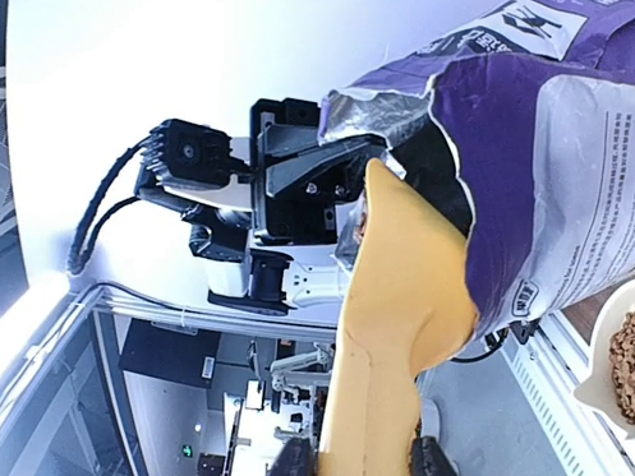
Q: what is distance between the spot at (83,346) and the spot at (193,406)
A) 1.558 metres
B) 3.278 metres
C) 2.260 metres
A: C
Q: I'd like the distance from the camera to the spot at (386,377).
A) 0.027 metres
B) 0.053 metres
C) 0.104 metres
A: C
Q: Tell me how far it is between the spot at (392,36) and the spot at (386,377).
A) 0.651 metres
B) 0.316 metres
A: A
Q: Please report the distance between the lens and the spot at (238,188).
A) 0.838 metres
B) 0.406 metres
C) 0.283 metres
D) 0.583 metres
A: C
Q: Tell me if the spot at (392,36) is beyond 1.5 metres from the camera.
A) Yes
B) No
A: B
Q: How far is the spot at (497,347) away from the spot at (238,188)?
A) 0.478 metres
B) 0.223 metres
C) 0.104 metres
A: A
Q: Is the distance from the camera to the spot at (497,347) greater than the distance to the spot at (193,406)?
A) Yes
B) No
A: B
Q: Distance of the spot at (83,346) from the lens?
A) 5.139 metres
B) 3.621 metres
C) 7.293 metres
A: B
